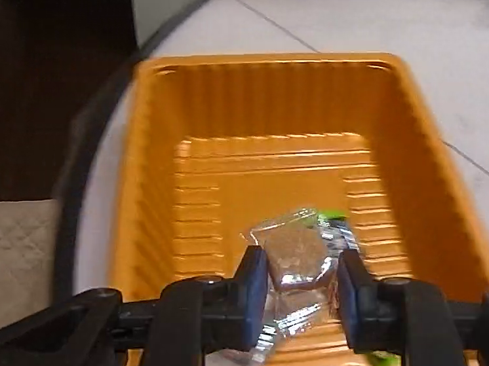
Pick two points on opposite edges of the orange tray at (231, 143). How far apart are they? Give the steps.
Physical size: about 21.5 cm
Opposite edges: (120, 177), (457, 177)
Size in the image = 457 - 120 = 337 px
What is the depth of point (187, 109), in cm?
38.9
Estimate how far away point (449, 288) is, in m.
0.287
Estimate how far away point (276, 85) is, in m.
0.393
